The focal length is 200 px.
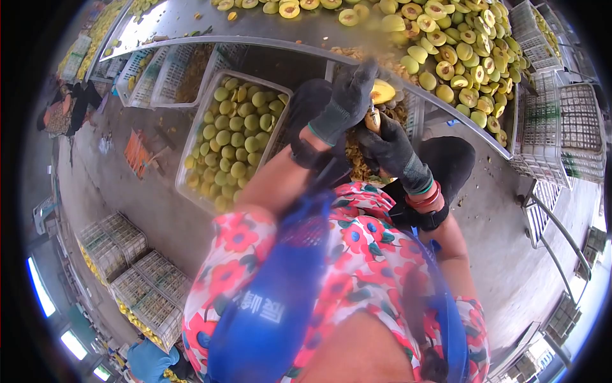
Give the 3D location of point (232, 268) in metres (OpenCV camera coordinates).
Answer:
(-0.095, 0.078, 0.181)

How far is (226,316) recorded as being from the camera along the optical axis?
131 mm

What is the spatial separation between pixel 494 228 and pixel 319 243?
4.148 ft

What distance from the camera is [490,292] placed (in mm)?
900

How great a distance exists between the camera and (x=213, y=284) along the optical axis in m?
0.159

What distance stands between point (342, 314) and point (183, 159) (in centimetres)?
80.0

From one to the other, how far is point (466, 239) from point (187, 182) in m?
1.497

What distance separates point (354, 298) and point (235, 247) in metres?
0.147

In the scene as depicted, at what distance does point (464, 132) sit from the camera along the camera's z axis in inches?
31.26

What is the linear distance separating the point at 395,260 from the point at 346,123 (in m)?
0.200

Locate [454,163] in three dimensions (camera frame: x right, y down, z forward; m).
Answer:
(0.336, -0.082, 0.416)

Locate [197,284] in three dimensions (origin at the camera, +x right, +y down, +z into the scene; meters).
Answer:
(-0.133, 0.094, 0.159)

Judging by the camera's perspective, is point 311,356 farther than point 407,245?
No

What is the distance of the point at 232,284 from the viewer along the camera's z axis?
0.162 metres

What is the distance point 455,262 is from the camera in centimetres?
27.9

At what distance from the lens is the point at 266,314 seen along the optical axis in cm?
14.0

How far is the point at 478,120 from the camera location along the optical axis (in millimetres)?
406

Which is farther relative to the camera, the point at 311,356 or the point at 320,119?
the point at 320,119

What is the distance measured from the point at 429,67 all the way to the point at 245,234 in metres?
0.612

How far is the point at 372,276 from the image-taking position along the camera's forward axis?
22.5 centimetres
